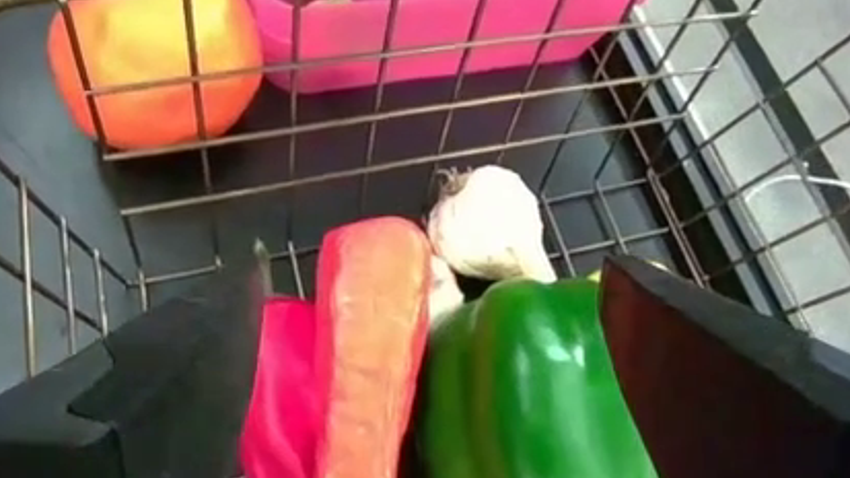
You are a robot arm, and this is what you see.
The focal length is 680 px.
Input: Moving forward 4 cm along where it's aimed, does the hand stay short of the carrot at (365, 388)? Yes or no?
Output: yes
Input: Describe the move, relative to the hand, that would put the fingertips at the glossy green pepper at (523, 408).
Output: 2.7 cm right, 6.9 cm down and 5.5 cm forward
Input: Should you shift left or right to be lined up with the knobbly white garlic at (488, 223)?
Output: right
Input: to point at the carrot at (365, 388) how must the gripper move in left right and up down
Output: 1.6 cm left and 6.8 cm down
Input: Depth to the knobbly white garlic at (488, 223), please.
Output: approx. 24.6 cm
